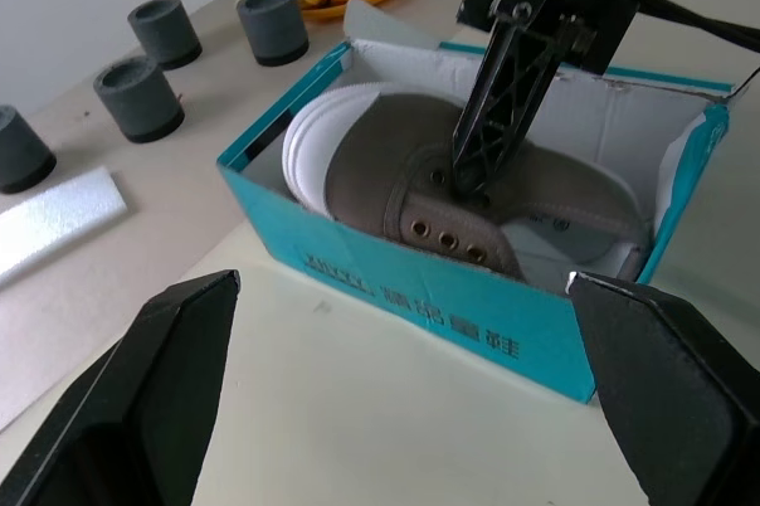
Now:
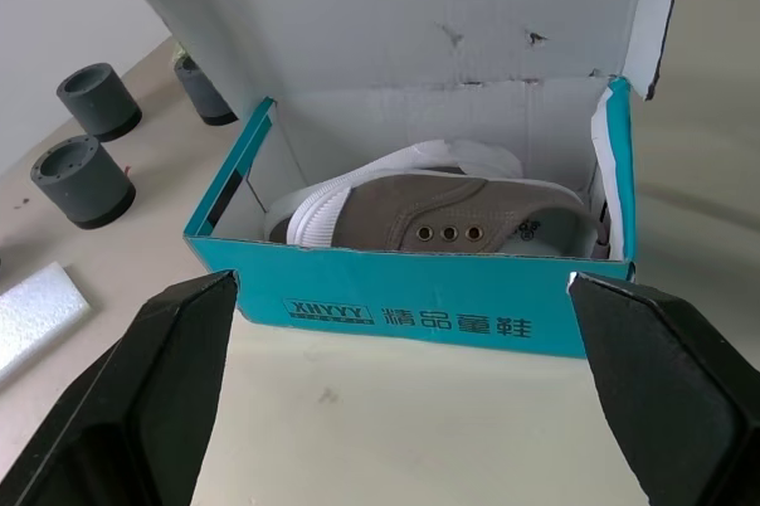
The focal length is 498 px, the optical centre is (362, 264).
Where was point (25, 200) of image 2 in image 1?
[86, 113]
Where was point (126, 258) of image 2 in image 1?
[166, 172]
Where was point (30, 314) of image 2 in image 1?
[75, 206]
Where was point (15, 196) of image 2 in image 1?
[78, 108]
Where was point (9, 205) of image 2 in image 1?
[72, 116]
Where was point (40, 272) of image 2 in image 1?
[89, 173]
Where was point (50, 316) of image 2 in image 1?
[92, 210]
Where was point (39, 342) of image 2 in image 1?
[78, 231]
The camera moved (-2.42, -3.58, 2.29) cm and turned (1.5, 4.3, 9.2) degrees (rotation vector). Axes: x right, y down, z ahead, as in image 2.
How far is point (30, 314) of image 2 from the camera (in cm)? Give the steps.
Match in image 1: (75, 206)
Lens distortion: small
Without the rotation = (75, 206) rotated by (-1.5, -4.3, -9.2) degrees = (19, 268)
Disparity in y = 268 - 314 = -46 px
Pixels from centre = 268 - 264 = 4 px
Depth = (focal length * move down - pixels from centre * move ahead) / disparity = (498 * (-3.58) - 4 * 2.29) / (-46) = (-1782.84 - 9.16) / (-46) = -1792 / (-46) = 39.0 cm
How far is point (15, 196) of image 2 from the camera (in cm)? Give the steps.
Match in image 1: (78, 108)
Lens distortion: small
Without the rotation = (78, 108) rotated by (-1.5, -4.3, -9.2) degrees = (7, 167)
Disparity in y = 167 - 196 = -29 px
Pixels from centre = 167 - 264 = -97 px
Depth = (focal length * move down - pixels from centre * move ahead) / disparity = (498 * (-3.58) - (-97) * 2.29) / (-29) = (-1782.84 - (-222.13)) / (-29) = -1560.71 / (-29) = 53.8 cm
